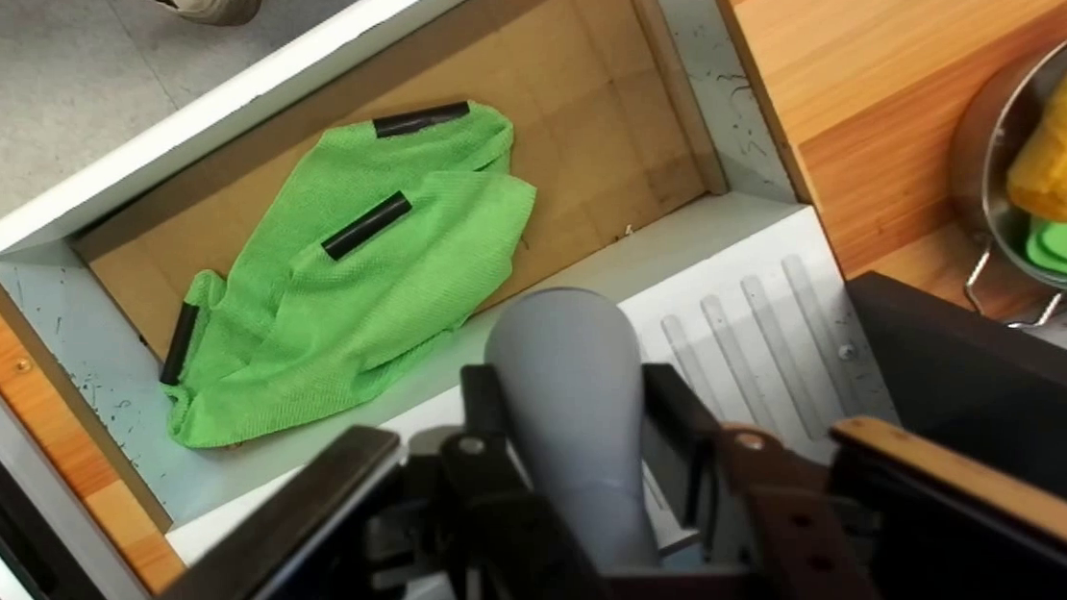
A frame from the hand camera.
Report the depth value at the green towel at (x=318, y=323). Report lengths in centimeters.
Roughly 37.6 centimeters from the viewpoint.
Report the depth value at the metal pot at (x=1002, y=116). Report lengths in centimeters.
Roughly 24.6 centimeters from the viewpoint.
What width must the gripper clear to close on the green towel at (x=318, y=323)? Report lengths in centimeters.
11.3 centimeters or so.
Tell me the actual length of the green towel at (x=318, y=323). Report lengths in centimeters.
Roughly 24.6 centimeters at its longest.
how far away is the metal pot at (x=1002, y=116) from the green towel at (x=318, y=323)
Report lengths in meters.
It comes to 0.302 meters.
